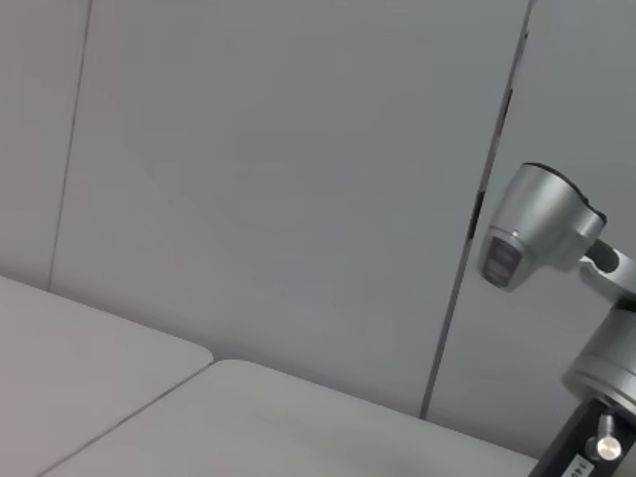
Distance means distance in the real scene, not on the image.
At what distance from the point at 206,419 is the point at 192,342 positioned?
171mm

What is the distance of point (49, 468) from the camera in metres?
0.60

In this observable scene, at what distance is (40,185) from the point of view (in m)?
0.90

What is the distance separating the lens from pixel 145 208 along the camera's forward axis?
0.87 m

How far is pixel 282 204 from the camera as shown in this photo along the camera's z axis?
2.727ft

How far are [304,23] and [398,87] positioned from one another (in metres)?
0.10

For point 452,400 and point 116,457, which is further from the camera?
point 452,400

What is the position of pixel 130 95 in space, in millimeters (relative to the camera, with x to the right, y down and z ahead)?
(-172, -132, 857)

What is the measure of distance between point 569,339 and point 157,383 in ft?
1.13

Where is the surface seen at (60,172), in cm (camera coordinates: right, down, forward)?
(-24.6, -6.3, 89.3)

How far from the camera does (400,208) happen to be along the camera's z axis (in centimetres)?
80.0

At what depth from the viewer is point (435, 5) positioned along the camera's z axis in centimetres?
76.1

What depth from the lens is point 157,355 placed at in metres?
0.82

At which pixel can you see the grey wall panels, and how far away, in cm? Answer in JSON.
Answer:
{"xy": [228, 99], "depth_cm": 82.9}

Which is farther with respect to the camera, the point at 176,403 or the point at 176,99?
the point at 176,99

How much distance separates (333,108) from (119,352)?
11.07 inches

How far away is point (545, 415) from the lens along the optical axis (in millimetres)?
793

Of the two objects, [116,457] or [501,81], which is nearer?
[116,457]
